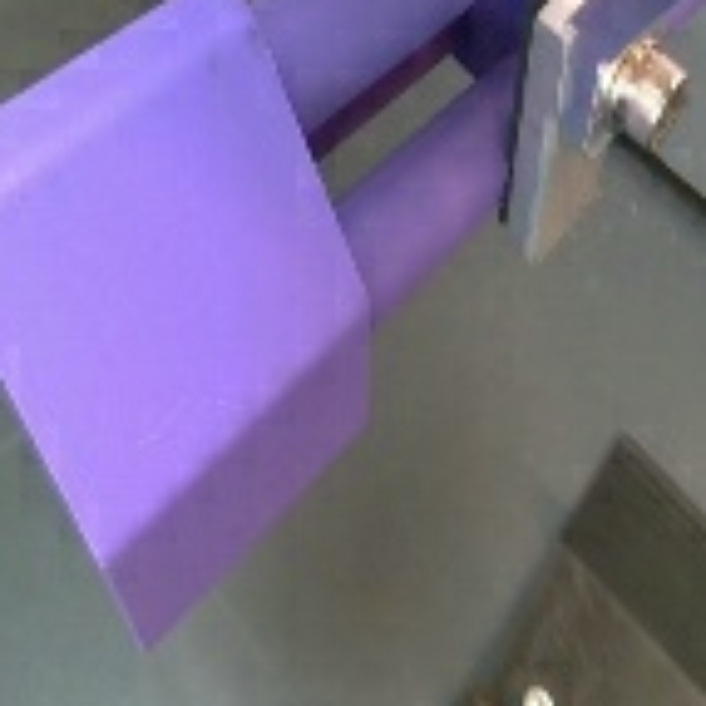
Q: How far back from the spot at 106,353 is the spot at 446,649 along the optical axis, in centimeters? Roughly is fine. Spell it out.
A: nineteen centimetres
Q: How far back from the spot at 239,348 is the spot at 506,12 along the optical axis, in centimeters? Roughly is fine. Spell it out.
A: five centimetres
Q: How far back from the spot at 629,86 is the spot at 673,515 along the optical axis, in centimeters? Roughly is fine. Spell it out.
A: sixteen centimetres
